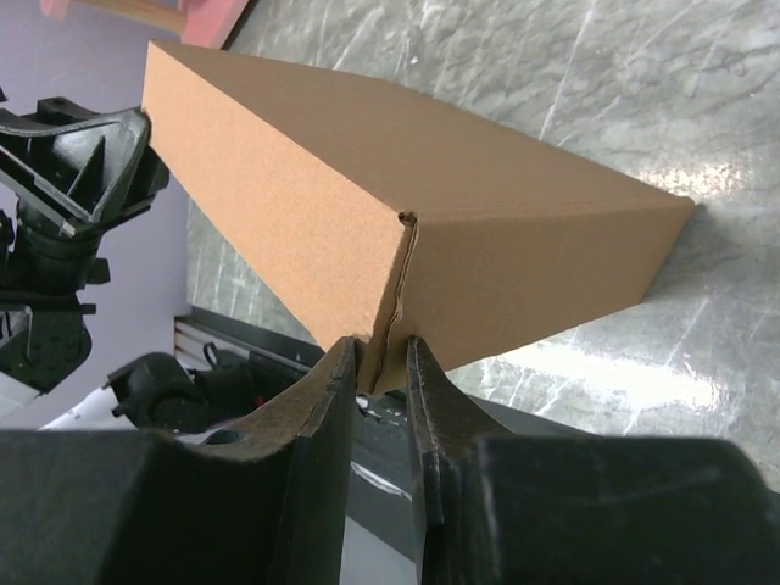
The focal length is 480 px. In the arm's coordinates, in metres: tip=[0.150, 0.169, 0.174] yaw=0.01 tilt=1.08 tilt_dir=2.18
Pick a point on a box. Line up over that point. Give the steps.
Box: pixel (354, 183)
Spot straight below the gripper: (621, 308)
Error right in the picture ≈ 0.000 m
Error up in the picture ≈ 0.050 m
Picture right, in the arm's axes = (cos(yaw), sin(yaw)) = (cos(0.01), sin(0.01)) = (1.000, 0.010)
Picture up, in the arm's axes = (-sin(yaw), cos(yaw)) = (-0.010, 1.000)
Move = error right * picture right + error up * picture up = 0.000 * (1.000, 0.010) + 0.050 * (-0.010, 1.000) = (-0.001, 0.050) m
New position = tip + move = (0.150, 0.169) + (-0.001, 0.050) = (0.149, 0.219) m
Length of the move = sqrt((-0.001)^2 + 0.050^2) = 0.050 m
Lined up already (within 0.02 m)? 0.050 >= 0.02, so no
